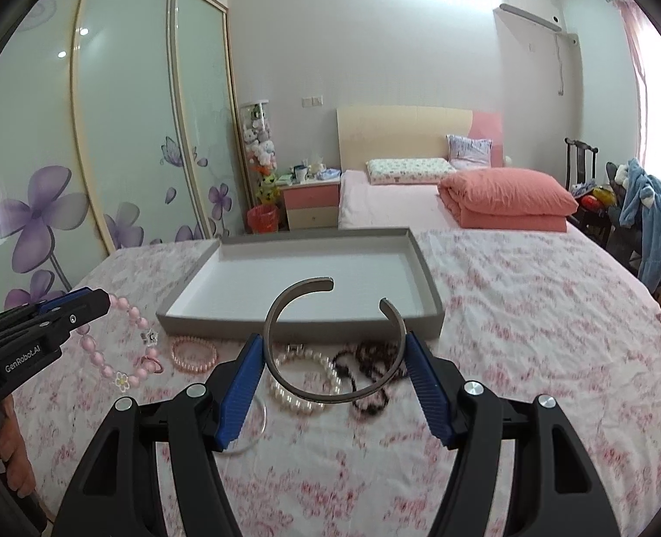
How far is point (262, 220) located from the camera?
79.88 inches

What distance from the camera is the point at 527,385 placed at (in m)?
0.179

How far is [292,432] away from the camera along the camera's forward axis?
0.183 m

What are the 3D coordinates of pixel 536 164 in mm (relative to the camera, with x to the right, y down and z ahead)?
(2058, -1048, 1946)

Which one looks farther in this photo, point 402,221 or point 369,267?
point 402,221

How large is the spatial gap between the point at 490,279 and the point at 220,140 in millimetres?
2072

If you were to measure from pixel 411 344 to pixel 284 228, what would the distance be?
222.6 cm

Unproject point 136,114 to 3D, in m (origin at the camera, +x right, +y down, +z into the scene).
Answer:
(-0.976, -0.766, 0.902)

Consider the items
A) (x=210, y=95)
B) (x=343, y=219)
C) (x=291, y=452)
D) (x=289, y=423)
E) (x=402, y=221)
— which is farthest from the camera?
(x=210, y=95)

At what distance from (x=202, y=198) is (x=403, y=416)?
1.774 m

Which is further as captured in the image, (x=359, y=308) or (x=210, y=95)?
(x=210, y=95)

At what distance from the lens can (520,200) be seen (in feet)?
3.216

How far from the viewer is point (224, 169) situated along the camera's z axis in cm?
189.5

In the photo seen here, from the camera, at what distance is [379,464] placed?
153 mm

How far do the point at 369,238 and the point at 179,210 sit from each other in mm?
1396

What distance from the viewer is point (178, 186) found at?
135.4 cm

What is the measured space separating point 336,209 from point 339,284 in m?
1.767

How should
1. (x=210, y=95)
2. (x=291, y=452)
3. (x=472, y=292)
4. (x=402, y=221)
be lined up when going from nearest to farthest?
1. (x=291, y=452)
2. (x=472, y=292)
3. (x=402, y=221)
4. (x=210, y=95)

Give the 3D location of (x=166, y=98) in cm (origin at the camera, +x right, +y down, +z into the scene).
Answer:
(-95.7, -98.3, 110.6)

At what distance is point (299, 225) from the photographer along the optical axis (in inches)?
84.56

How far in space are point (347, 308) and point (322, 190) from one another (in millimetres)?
1787

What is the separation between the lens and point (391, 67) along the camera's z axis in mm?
1714

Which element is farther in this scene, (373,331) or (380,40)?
(380,40)
